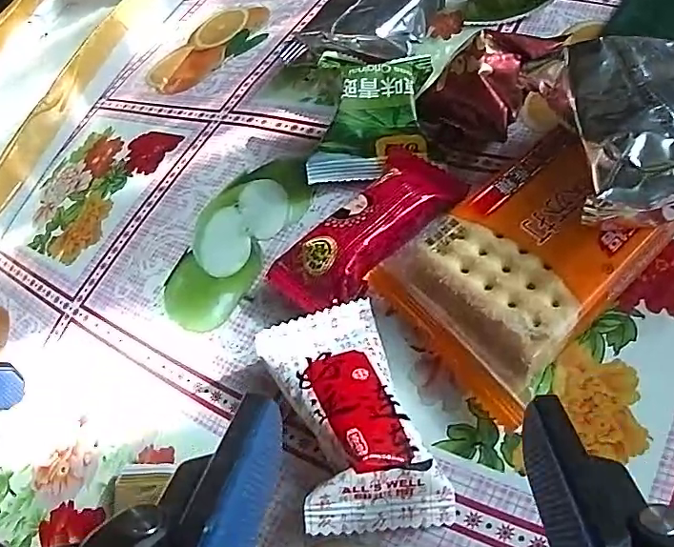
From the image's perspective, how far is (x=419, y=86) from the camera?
8.75 inches

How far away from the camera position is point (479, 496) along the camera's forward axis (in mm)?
147

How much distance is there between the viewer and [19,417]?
0.729ft

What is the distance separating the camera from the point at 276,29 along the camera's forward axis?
32.7cm

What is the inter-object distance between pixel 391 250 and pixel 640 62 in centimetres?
10.2

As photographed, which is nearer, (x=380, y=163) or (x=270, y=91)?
(x=380, y=163)

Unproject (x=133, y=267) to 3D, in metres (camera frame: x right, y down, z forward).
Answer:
(-0.089, -0.002, 0.247)

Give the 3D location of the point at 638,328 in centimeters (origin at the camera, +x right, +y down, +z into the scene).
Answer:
(8.9, 1.7, 15.7)

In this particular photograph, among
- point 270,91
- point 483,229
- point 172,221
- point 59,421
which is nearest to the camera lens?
point 483,229

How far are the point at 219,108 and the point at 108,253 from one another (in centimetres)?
9.5

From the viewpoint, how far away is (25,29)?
459 millimetres

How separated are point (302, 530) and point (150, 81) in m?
0.291

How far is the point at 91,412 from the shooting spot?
210mm

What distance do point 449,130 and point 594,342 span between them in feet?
0.355

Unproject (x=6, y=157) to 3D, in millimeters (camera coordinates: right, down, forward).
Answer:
(-194, -64, 298)

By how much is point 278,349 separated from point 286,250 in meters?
0.056

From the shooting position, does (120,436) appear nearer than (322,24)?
Yes

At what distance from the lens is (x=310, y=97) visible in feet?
0.893

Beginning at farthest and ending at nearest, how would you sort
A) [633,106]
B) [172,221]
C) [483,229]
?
[172,221], [483,229], [633,106]

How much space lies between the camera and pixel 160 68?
352 millimetres

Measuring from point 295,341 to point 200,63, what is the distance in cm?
22.7

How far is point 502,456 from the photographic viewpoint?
0.151 metres

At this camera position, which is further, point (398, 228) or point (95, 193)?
point (95, 193)
